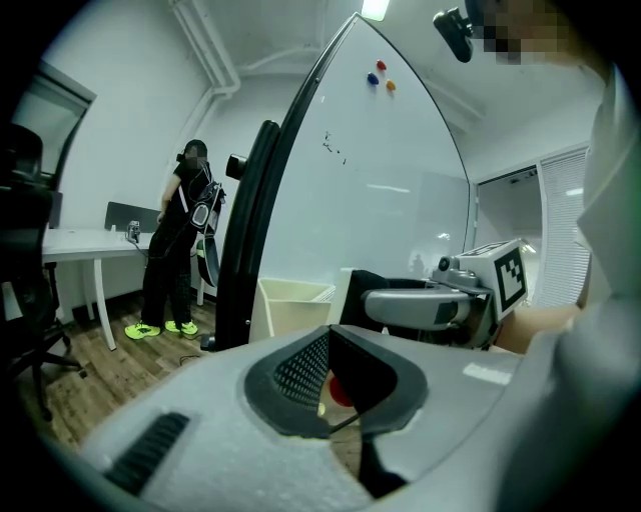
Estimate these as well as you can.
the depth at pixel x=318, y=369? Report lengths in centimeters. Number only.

8.4

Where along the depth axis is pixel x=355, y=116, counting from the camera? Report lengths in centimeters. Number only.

18.9

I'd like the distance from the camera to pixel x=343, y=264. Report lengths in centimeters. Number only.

22.4

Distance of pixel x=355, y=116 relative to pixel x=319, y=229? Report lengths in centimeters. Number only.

19.6

